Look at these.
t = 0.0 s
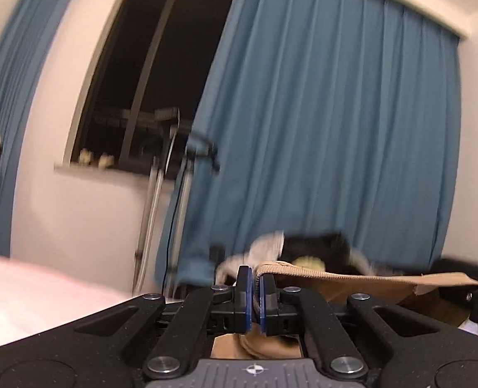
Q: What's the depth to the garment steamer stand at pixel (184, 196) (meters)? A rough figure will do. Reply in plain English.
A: I'd estimate 1.2 meters.
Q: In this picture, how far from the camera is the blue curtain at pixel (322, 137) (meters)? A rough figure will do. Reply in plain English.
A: Looks like 1.6 meters.
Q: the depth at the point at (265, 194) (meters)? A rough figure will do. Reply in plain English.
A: Around 1.6 meters.
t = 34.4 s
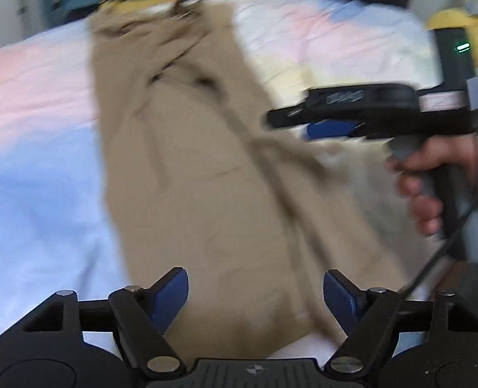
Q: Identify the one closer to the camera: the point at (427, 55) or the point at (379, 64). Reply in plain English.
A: The point at (379, 64), by the look of it.
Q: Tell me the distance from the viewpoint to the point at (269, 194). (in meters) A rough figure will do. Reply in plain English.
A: Close to 0.3 meters.
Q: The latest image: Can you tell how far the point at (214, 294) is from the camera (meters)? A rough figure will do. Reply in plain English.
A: Close to 0.2 meters.
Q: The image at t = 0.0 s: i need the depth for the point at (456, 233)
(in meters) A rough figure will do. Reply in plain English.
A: Roughly 1.6 meters.
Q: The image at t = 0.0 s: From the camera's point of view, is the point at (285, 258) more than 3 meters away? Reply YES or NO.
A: NO
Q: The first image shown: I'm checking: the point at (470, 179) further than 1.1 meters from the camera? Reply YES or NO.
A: YES
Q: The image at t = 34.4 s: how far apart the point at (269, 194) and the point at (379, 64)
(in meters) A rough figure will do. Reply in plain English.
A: ~0.4 meters
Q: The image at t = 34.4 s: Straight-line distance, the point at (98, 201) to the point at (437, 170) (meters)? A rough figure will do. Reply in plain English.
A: Estimated: 0.3 meters.
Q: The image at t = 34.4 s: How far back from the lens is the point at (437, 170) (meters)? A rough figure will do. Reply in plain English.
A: The camera is 0.2 meters from the point at (437, 170).
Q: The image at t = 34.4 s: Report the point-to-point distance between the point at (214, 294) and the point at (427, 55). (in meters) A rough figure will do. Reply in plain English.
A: Around 0.8 meters.
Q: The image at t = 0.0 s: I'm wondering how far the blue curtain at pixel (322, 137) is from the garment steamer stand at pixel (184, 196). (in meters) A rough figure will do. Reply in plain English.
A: It comes to 0.8 meters.
